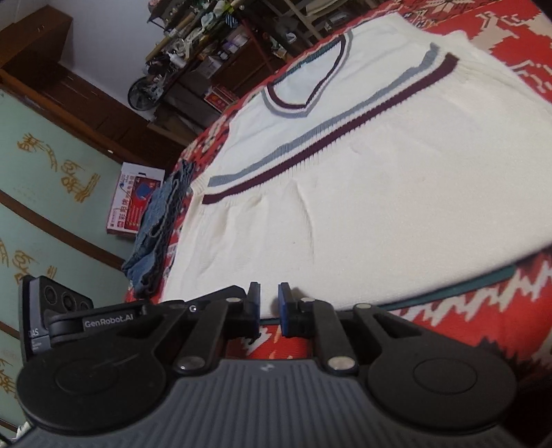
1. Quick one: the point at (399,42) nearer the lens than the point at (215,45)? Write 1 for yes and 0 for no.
1
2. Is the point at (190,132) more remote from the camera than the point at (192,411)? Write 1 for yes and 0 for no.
1
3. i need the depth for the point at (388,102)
178 mm
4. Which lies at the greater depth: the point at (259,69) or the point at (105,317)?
the point at (259,69)
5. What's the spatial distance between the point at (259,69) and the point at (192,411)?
1886 mm
